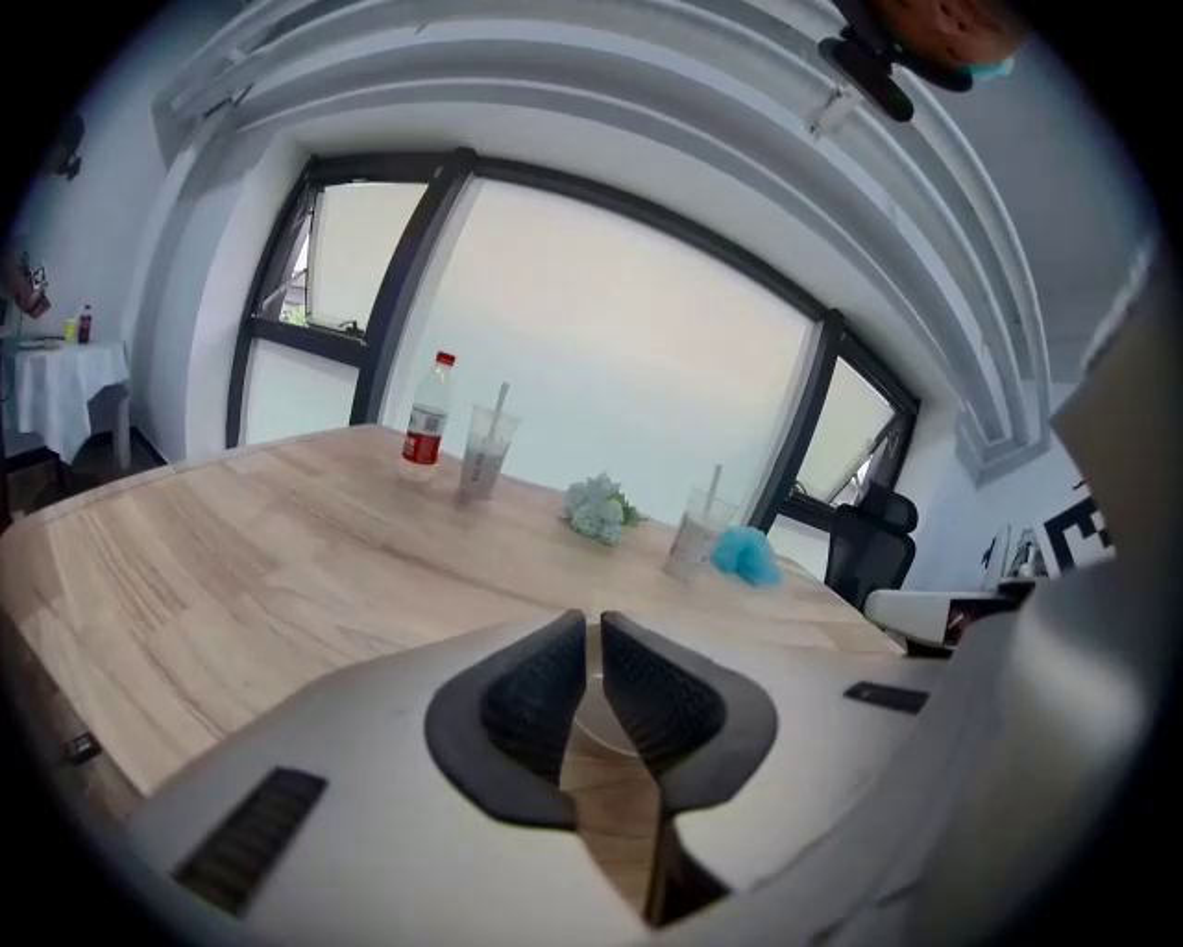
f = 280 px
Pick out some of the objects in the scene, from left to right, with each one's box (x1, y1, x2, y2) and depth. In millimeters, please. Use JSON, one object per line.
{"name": "plastic bottle", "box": [399, 351, 455, 483], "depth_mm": 420}
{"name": "clear plastic cup", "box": [460, 405, 519, 499], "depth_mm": 439}
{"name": "light blue flower", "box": [562, 483, 588, 520], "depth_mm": 516}
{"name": "light blue flower", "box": [571, 503, 604, 538], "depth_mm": 481}
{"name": "light blue flower", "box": [586, 474, 619, 505], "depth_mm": 488}
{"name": "light blue flower", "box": [599, 523, 623, 546], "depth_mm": 469}
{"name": "light blue flower", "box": [601, 498, 625, 525], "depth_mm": 468}
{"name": "clear plastic cup", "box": [664, 488, 738, 581], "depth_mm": 420}
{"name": "blue crumpled cloth", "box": [710, 527, 782, 586], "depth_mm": 540}

